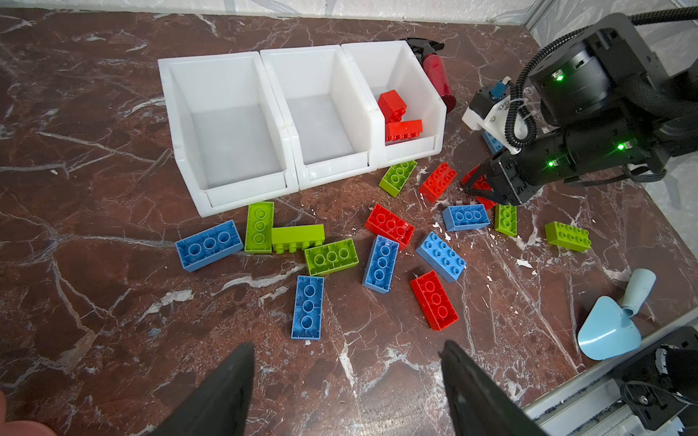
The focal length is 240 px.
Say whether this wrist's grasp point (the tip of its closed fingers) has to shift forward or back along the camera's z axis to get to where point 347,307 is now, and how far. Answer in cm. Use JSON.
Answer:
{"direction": "forward", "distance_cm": 21.7}

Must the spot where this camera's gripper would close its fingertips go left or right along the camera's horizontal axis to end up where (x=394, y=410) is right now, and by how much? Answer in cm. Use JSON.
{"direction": "right", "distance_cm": 5.5}

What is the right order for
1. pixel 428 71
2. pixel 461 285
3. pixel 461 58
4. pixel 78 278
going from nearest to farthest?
pixel 78 278, pixel 461 285, pixel 428 71, pixel 461 58

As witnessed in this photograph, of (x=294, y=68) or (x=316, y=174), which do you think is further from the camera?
(x=294, y=68)

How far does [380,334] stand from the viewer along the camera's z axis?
12.09 inches

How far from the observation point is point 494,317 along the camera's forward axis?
0.347m

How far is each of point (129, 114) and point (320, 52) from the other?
285 millimetres

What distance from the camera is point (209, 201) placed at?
0.931ft

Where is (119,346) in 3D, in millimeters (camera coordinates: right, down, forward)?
(-234, 125, 251)

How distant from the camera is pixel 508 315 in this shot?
351mm

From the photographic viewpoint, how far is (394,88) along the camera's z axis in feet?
1.490

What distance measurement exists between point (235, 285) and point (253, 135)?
0.209 meters

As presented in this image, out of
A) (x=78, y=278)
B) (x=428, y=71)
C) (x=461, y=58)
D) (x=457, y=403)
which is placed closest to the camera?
(x=457, y=403)

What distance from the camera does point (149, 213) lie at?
30.4cm

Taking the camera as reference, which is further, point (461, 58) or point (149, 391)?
point (461, 58)

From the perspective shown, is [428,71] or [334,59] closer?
[334,59]

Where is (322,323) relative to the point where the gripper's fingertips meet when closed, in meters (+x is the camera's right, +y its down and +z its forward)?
(-0.030, 0.071, 0.204)

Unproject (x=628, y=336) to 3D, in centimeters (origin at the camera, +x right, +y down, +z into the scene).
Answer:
(40.7, 16.2, 35.4)

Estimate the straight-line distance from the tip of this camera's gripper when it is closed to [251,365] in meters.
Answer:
0.036

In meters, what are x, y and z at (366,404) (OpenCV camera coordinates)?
(0.021, 0.198, 0.275)

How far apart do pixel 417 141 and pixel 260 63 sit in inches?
9.67

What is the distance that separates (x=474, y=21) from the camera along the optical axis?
26.29 inches

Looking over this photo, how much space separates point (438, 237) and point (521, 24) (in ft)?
2.464

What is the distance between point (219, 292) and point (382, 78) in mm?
422

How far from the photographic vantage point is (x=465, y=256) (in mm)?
374

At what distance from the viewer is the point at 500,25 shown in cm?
66.1

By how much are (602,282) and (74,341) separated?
0.719 meters
